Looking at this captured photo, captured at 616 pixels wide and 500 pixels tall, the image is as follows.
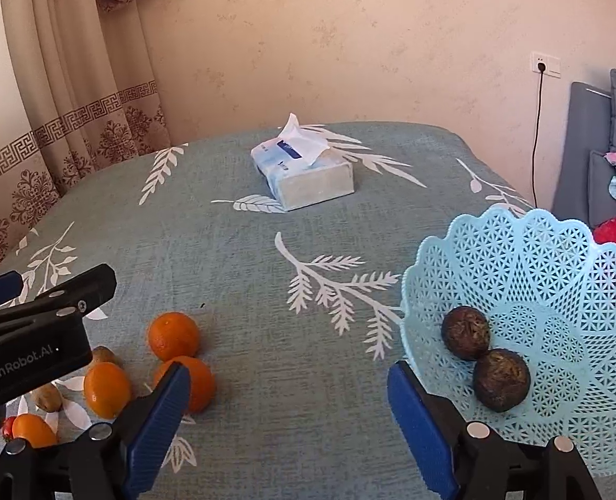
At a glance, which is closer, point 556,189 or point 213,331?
point 213,331

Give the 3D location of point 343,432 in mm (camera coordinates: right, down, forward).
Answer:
(23, 108, 169)

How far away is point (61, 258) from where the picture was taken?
350 millimetres

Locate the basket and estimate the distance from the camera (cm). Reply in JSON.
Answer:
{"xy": [552, 318], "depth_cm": 20.1}

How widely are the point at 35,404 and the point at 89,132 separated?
79.2cm

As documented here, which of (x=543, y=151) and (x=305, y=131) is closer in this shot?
(x=305, y=131)

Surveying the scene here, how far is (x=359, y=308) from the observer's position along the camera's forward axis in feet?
0.807

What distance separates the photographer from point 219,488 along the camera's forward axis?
0.470 ft

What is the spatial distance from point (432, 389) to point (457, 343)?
5.1 centimetres

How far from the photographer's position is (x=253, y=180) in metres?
0.454

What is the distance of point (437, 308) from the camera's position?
21.2cm

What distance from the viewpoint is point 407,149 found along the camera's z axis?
0.475m

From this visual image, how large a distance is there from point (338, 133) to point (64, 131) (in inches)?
23.87

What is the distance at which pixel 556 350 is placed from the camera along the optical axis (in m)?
0.179

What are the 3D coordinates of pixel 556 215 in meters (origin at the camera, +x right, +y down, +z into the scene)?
(1.230, -0.206, 1.244)

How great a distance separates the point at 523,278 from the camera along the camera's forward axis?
0.228 metres

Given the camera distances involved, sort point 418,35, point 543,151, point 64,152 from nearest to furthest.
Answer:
point 64,152 < point 418,35 < point 543,151

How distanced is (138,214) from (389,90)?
3.206 feet
